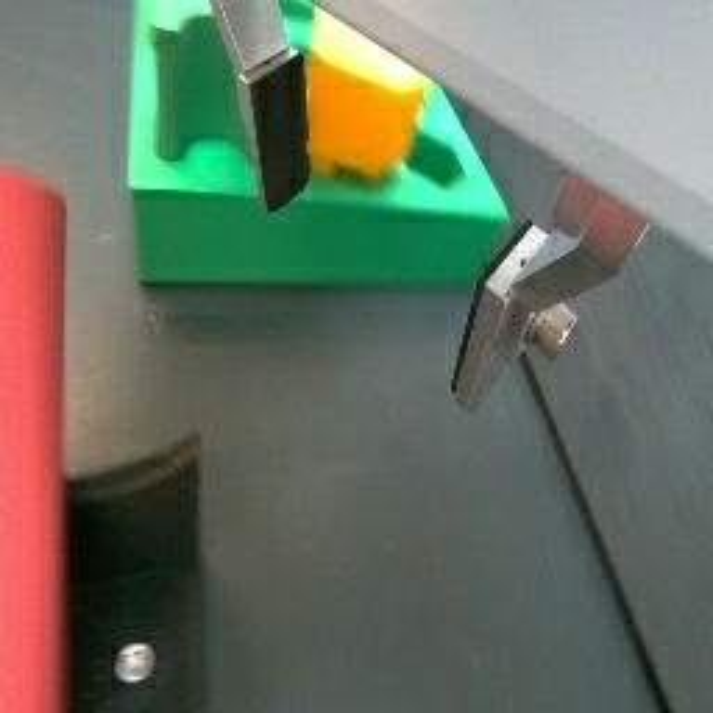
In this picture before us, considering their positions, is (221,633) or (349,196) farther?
(349,196)

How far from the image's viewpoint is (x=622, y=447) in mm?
243

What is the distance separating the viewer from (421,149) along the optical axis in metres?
0.320

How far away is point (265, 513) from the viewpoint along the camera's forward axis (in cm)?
20.1

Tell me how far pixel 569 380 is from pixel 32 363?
0.895ft

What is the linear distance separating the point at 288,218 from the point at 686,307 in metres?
0.231

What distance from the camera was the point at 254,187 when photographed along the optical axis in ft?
0.761

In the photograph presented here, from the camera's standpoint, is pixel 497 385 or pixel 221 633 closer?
pixel 221 633

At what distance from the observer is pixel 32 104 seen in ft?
0.957

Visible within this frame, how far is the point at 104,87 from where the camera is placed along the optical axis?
32.2 centimetres

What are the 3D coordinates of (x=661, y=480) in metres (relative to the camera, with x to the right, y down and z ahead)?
(0.166, 0.049, 0.228)

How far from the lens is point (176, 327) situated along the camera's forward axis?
0.778 ft

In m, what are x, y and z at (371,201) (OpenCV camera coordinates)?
(0.014, -0.068, 0.254)

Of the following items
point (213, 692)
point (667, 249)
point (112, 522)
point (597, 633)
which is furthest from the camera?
point (667, 249)

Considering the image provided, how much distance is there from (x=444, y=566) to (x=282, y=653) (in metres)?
0.083

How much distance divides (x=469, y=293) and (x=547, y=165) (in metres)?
0.098

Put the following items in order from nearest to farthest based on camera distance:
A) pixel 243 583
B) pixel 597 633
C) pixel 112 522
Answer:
pixel 112 522 < pixel 243 583 < pixel 597 633

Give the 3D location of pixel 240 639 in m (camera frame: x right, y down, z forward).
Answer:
(-0.043, 0.085, 0.174)

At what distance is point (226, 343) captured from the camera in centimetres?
24.1

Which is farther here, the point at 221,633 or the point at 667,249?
the point at 667,249

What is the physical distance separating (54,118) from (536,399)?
1.156ft

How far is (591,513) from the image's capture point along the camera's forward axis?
0.241 m

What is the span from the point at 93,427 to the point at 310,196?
0.140 metres
